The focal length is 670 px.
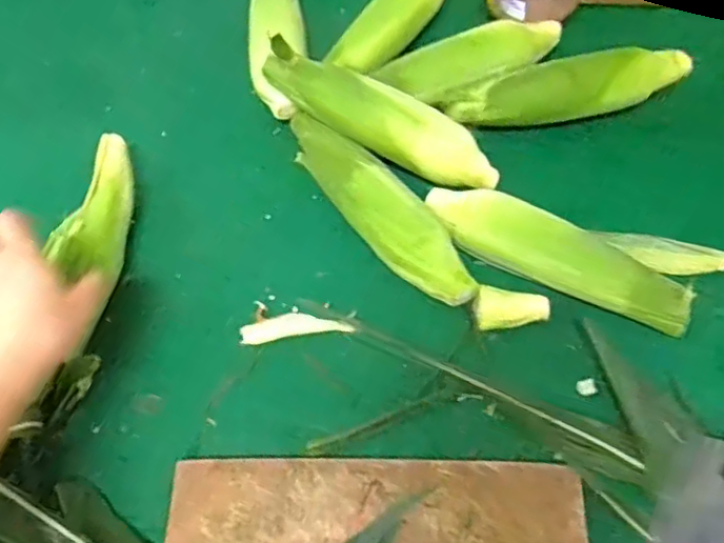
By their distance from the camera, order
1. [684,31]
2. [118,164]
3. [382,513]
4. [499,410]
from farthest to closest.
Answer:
[684,31] → [118,164] → [499,410] → [382,513]

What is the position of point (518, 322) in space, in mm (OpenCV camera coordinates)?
(128, 42, 546)

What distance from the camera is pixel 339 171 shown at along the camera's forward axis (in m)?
0.597

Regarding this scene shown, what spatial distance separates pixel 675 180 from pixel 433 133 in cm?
23.8

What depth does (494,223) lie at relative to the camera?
0.556 meters

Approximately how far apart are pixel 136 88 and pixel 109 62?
50 millimetres

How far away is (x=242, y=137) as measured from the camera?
25.62 inches

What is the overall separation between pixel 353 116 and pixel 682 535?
0.413 metres

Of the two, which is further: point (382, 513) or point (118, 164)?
point (118, 164)

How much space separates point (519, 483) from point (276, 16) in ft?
1.658

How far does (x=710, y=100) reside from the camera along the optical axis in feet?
2.167

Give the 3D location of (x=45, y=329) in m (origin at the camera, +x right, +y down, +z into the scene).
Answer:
(-0.194, 0.036, 0.408)

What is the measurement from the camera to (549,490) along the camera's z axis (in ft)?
1.581

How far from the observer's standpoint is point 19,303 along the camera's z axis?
1.332ft

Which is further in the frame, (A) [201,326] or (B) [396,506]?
(A) [201,326]

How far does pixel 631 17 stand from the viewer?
708 mm

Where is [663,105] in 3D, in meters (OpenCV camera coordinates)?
(0.299, -0.164, 0.661)

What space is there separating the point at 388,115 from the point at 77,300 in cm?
30.5

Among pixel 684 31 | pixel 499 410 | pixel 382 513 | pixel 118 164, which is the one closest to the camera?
pixel 382 513

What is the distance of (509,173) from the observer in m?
0.676

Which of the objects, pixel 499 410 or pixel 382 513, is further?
pixel 499 410

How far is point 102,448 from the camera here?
0.502 meters

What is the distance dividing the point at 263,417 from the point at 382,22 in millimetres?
401
